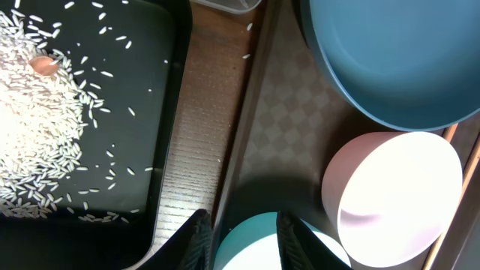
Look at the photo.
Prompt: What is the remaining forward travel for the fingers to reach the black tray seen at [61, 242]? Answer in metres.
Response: Approximately 0.050 metres.

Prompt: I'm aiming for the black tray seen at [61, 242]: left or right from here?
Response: Looks like left.

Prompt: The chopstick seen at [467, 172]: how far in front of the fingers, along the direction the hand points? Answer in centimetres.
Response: Roughly 15.1 centimetres.

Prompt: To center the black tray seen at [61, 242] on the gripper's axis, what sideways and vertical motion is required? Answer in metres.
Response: Shift 0.129 metres to the left and 0.073 metres down.

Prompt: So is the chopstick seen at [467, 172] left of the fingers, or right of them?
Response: Right, judging by the image.

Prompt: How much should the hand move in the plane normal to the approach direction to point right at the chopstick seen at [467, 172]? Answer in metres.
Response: To center the chopstick seen at [467, 172] on the tool axis, the gripper moves 0.249 metres to the right and 0.081 metres down.

